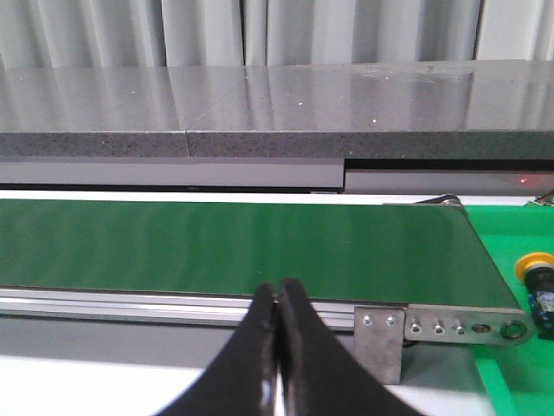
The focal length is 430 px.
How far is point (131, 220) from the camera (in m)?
0.41
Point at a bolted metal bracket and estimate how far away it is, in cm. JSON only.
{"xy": [377, 325], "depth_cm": 29.4}
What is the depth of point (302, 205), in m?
0.43
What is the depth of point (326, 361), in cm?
7.5
